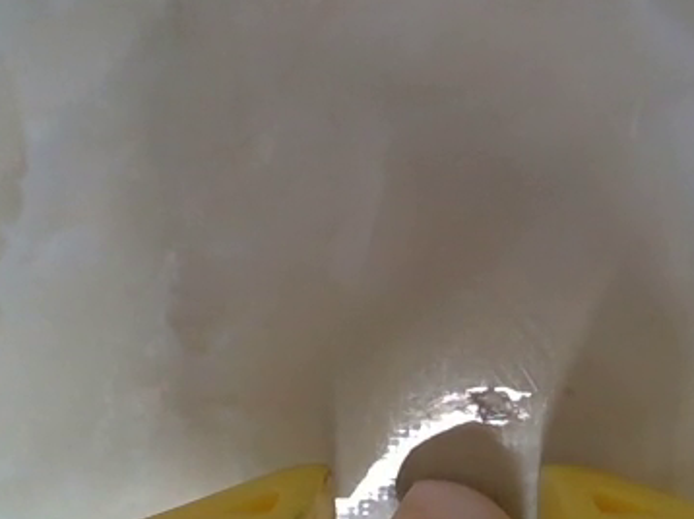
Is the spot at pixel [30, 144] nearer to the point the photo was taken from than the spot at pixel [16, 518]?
yes
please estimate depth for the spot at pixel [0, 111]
3.3 in
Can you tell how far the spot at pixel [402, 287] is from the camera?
3.3 in
